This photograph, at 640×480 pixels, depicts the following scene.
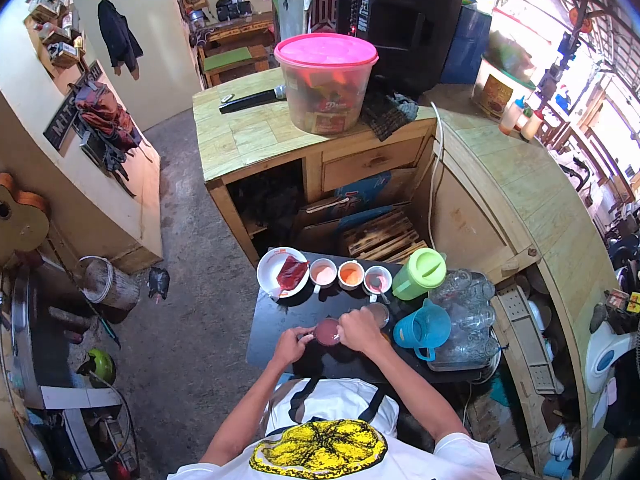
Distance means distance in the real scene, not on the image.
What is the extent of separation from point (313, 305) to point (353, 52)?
2.412 feet

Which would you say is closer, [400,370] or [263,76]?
[400,370]

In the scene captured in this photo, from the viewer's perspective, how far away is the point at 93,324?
1.189m

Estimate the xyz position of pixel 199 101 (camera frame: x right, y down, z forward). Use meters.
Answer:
(-0.451, -0.527, 0.765)

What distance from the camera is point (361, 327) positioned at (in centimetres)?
51.3

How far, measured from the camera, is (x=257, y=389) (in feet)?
1.474

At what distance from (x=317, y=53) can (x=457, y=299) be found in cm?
86.3

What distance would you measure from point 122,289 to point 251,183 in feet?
4.164

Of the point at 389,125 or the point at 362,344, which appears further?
the point at 389,125

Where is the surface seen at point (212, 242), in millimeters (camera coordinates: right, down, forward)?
(-736, 17, 1619)

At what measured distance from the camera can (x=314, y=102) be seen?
1.857 ft

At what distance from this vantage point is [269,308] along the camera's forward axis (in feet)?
2.469

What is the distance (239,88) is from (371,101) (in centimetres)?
48.9

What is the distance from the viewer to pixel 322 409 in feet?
1.417

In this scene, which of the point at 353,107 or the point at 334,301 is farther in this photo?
the point at 334,301

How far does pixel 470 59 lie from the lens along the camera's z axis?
27.90 inches

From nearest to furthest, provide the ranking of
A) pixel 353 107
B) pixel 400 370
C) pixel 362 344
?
pixel 400 370 → pixel 362 344 → pixel 353 107

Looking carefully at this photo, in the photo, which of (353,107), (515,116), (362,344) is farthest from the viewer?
(515,116)

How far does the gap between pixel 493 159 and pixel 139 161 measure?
2084 mm

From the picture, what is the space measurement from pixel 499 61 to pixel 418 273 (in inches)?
32.37

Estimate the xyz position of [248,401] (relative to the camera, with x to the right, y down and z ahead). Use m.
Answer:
(-0.146, 0.332, 0.422)

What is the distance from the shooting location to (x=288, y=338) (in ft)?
1.922

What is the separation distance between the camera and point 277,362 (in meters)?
0.521
